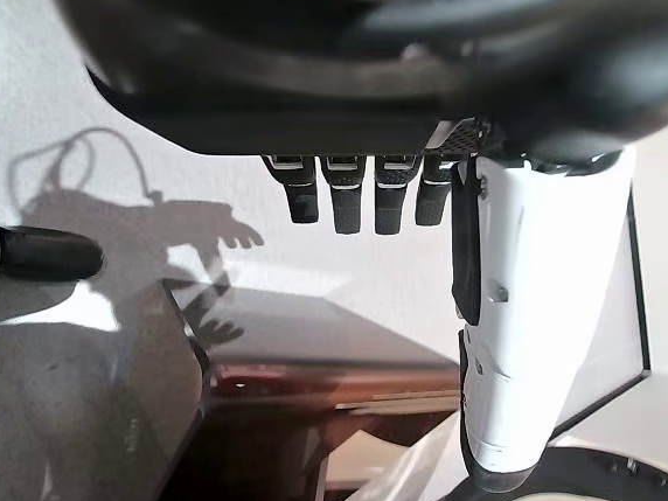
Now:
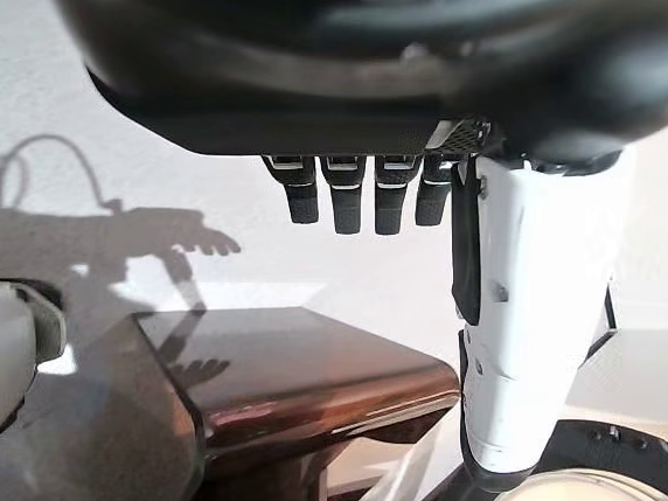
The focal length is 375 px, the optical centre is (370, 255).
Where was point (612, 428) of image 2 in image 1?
[630, 461]
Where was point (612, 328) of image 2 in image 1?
[646, 370]
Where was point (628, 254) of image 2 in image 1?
out of view
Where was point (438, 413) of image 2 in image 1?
[443, 414]
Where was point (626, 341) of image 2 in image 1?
[659, 384]
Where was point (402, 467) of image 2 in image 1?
[404, 473]
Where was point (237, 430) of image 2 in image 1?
[242, 385]
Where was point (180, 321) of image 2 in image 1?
[204, 290]
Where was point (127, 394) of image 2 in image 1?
[148, 353]
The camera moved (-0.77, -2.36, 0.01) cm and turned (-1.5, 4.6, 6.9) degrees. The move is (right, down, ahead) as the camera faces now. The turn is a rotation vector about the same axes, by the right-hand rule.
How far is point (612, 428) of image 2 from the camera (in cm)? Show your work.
Match in image 1: (630, 461)
Lens distortion: small
Corrected for the turn = (630, 461) rotated by (1.5, -4.6, -6.9) degrees = (605, 410)
Parallax in y = 410 - 428 = -18 px
Pixels from centre = 410 - 255 = 155 px
Depth = (focal length · move down - pixels from centre · move ahead) / parallax = (375 · (-2.36) - 155 · 0.01) / (-18) = (-885 - 1.55) / (-18) = -886.55 / (-18) = 49.3 cm
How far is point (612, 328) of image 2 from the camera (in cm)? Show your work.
Match in image 1: (646, 370)
Lens distortion: small
Corrected for the turn = (646, 370) rotated by (1.5, -4.6, -6.9) degrees = (611, 323)
Parallax in y = 323 - 328 = -5 px, too small to triangulate
Depth ≈ 166.4 cm
